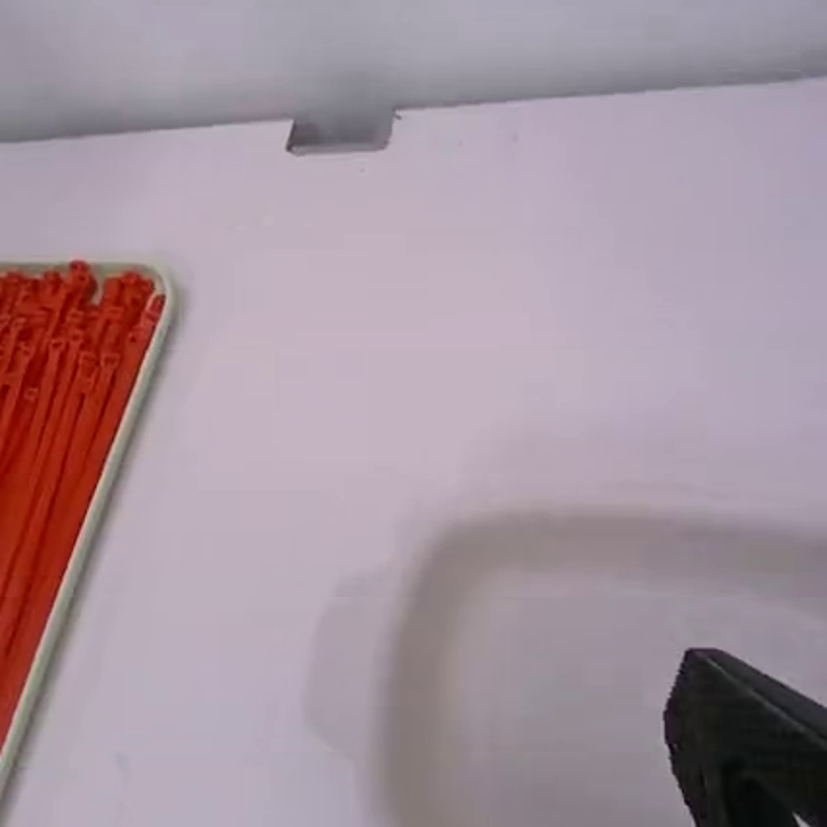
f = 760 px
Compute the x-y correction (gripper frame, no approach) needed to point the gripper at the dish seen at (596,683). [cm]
10.5 centimeters right / 13.6 centimeters down.
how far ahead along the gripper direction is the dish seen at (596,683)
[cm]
13.8 centimeters.
